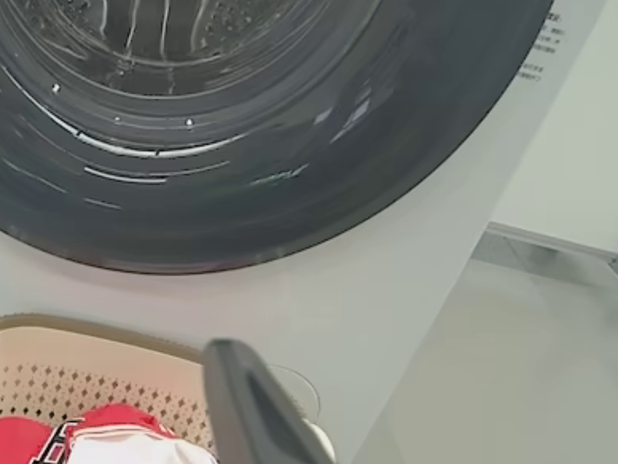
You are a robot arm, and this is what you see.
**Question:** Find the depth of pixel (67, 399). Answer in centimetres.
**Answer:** Somewhere near 63.3 cm.

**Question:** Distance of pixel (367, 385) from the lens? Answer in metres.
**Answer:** I'd say 0.713 m.

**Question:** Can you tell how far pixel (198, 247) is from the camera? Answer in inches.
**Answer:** I'd say 22.3 in.

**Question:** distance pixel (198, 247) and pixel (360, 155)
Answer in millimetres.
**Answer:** roughly 124 mm

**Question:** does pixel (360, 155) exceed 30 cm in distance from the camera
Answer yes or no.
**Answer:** Yes.

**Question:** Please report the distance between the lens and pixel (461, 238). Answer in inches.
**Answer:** Estimated at 25.6 in.

